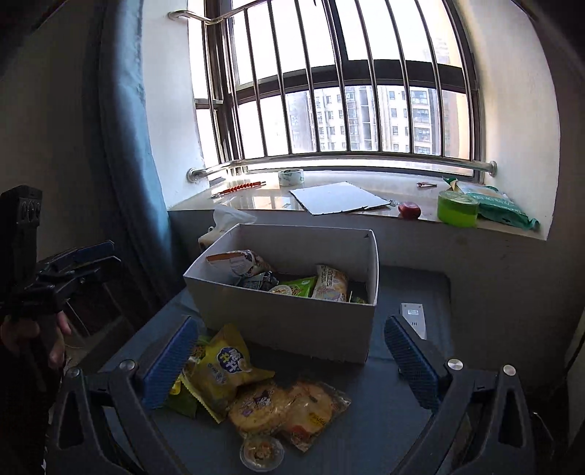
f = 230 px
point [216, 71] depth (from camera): 84.3 cm.
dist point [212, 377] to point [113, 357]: 26.4 cm.
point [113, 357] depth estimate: 31.1 cm.
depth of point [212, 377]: 24.6 cm.
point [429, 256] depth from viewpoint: 43.7 cm.
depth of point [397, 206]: 48.6 cm.
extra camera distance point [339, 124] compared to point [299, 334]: 48.5 cm.
